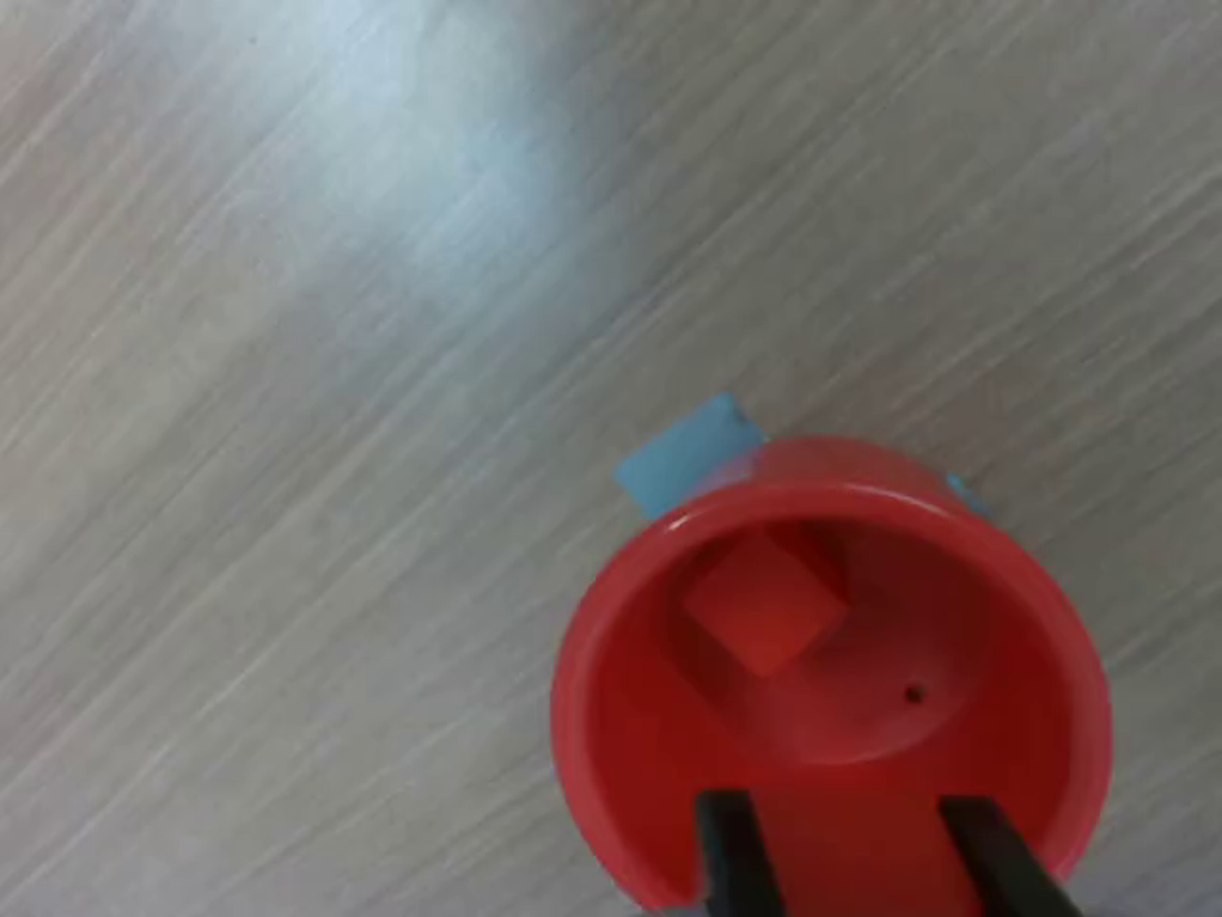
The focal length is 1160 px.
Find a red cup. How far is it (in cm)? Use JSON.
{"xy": [854, 702], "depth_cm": 27.4}
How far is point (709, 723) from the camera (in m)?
0.28
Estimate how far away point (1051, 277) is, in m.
0.25
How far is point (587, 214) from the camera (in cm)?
26.3
